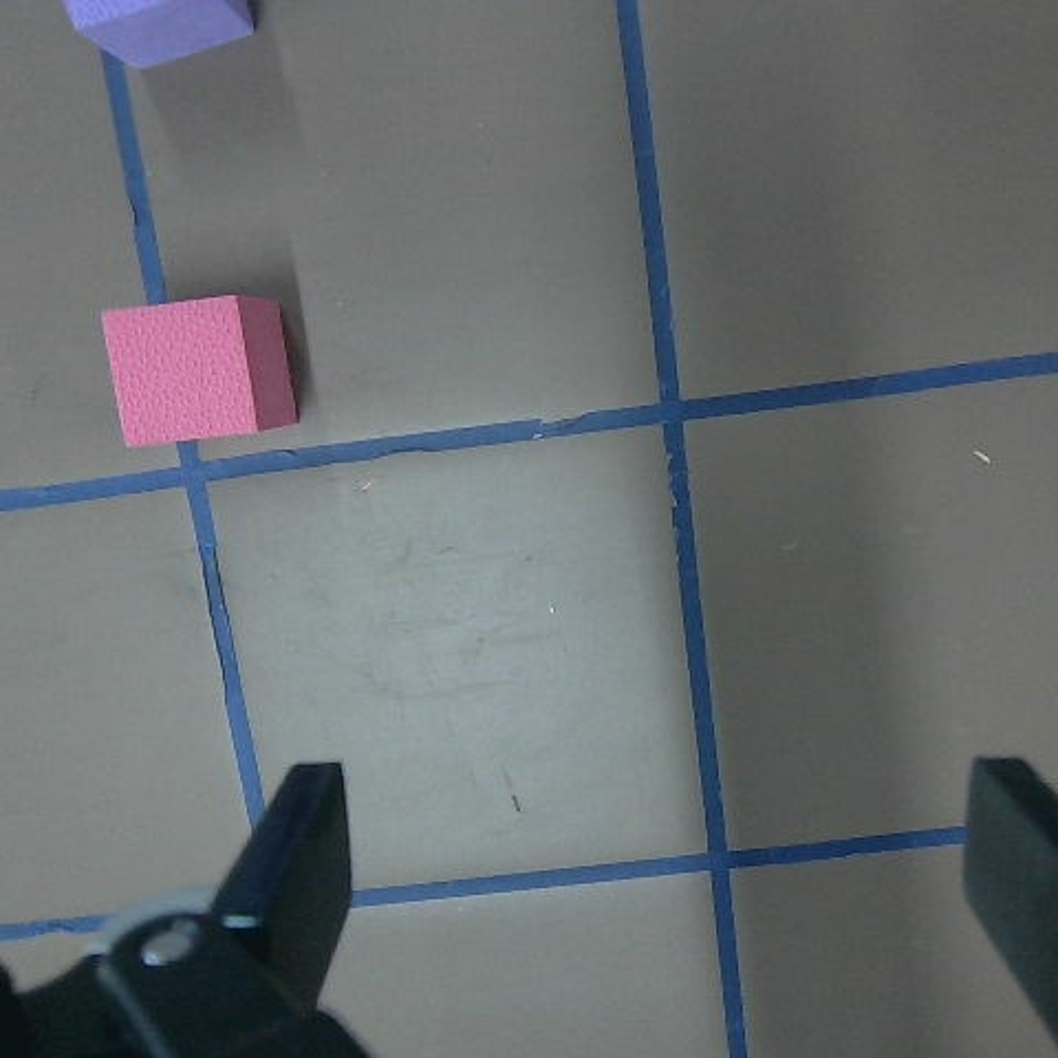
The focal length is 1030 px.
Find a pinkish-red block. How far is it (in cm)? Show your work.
Pixel: (199, 369)
Edge pixels: (112, 380), (287, 358)
Apparent size = √((287 − 112)² + (380 − 358)²) = 176 px
Actual size ≈ 7.8 cm
Depth = focal length × actual size / apparent size = 1030 × 7.8 / 176 = 45.6 cm
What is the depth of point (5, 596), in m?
0.528
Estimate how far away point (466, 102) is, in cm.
47.8
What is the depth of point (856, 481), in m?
0.506
